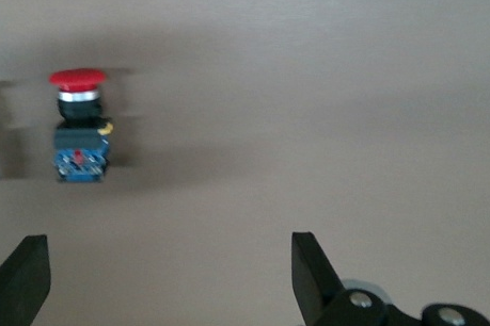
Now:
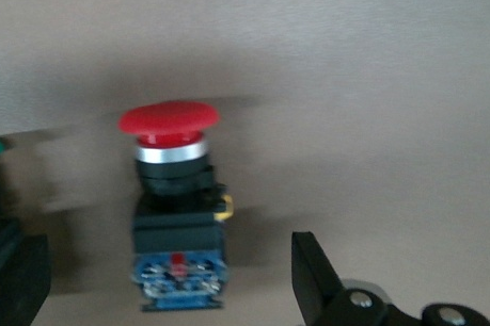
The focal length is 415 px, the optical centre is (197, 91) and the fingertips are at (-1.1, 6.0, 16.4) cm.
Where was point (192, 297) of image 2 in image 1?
[85, 175]
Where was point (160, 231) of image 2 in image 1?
[69, 138]
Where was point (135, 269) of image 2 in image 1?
[54, 158]
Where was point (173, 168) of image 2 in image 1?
[77, 104]
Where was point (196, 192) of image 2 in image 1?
[91, 119]
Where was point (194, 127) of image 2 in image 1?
[91, 82]
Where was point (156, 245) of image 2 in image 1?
[66, 145]
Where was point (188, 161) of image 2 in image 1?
[86, 101]
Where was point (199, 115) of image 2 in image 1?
[95, 75]
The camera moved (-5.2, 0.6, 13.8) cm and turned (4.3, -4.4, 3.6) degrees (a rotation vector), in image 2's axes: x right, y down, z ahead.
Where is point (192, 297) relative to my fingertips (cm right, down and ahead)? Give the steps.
Match in image 1: (85, 175)
Lens distortion: small
Without the rotation = (85, 175) rotated by (-4.3, 4.4, -3.6) degrees = (123, 212)
Parallax in y = 212 - 297 = -85 px
Pixels from centre = 212 - 91 = 121 px
Depth = (focal length · move down - pixels from centre · move ahead) / parallax = (415 · 0.6 - 121 · 13.8) / (-85) = (249 - 1669.8) / (-85) = -1420.8 / (-85) = 16.7 cm
Right of the camera = (x - centre x) · depth / focal length = (192 - 197) · 16.7 / 415 = -0.2 cm
Down from the camera = (y - centre y) · depth / focal length = (297 - 91) · 16.7 / 415 = 8.3 cm
From the fingertips = (right, down, depth) - fingertips = (-0.2, 8.3, 16.7) - (-1.1, 6.0, 16.4) = (0.9, 2.3, 0.3) cm
Between the fingers? no
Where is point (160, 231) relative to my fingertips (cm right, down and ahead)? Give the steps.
Match in image 1: (69, 138)
Lens distortion: small
Without the rotation = (69, 138) rotated by (-4.3, 4.4, -3.6) degrees = (106, 176)
Parallax in y = 176 - 231 = -55 px
Pixels from centre = 176 - 91 = 85 px
Depth = (focal length · move down - pixels from centre · move ahead) / parallax = (415 · 0.6 - 85 · 13.8) / (-55) = (249 - 1173) / (-55) = -924 / (-55) = 16.8 cm
Right of the camera = (x - centre x) · depth / focal length = (160 - 197) · 16.8 / 415 = -1.5 cm
Down from the camera = (y - centre y) · depth / focal length = (231 - 91) · 16.8 / 415 = 5.7 cm
From the fingertips = (right, down, depth) - fingertips = (-1.5, 5.7, 16.8) - (-1.1, 6.0, 16.4) = (-0.4, -0.3, 0.4) cm
Between the fingers? yes
